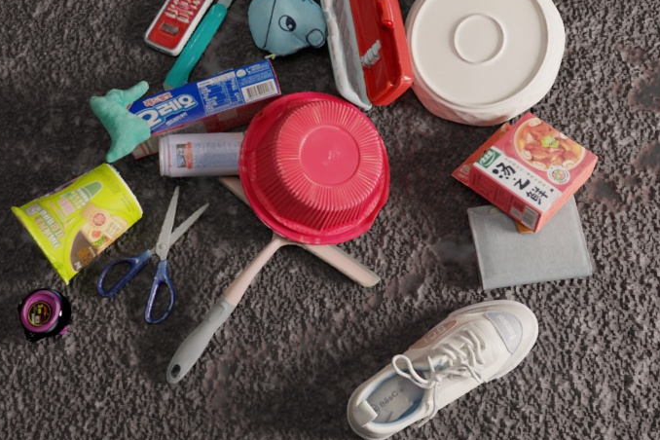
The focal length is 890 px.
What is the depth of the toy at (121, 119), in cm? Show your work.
Edge pixels: (112, 89), (130, 153)
Real size: about 8.1 cm
Size in the image = sqrt((130 - 112)^2 + (153 - 89)^2) = 66 px
Depth = focal length * real size / size in the image = 890 * 8.1 / 66 = 109.2 cm
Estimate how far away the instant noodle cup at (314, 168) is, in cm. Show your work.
Edge pixels: (316, 92), (316, 245)
Real size: about 18.1 cm
Size in the image = 245 - 92 = 153 px
Depth = focal length * real size / size in the image = 890 * 18.1 / 153 = 105.3 cm
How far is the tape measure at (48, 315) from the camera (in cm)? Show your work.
Edge pixels: (38, 289), (38, 341)
Real size: about 6.1 cm
Size in the image = 341 - 289 = 52 px
Depth = focal length * real size / size in the image = 890 * 6.1 / 52 = 104.4 cm
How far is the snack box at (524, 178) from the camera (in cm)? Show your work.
Edge pixels: (486, 140), (565, 202)
Real size: about 12.0 cm
Size in the image = sqrt((565 - 486)^2 + (202 - 140)^2) = 100 px
Depth = focal length * real size / size in the image = 890 * 12.0 / 100 = 106.8 cm
